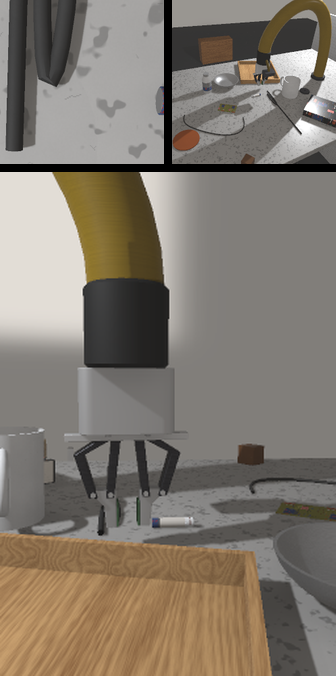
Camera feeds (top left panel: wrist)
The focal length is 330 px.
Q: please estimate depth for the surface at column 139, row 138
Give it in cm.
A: Around 12.5 cm.
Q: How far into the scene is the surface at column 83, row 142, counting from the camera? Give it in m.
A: It's roughly 0.124 m from the lens.
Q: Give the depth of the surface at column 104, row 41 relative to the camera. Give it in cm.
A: Estimated at 12.5 cm.
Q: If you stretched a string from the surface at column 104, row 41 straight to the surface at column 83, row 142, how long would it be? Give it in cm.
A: Roughly 3.9 cm.
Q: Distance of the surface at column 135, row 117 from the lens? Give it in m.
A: The depth is 0.125 m.
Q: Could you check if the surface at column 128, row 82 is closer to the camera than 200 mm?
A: yes
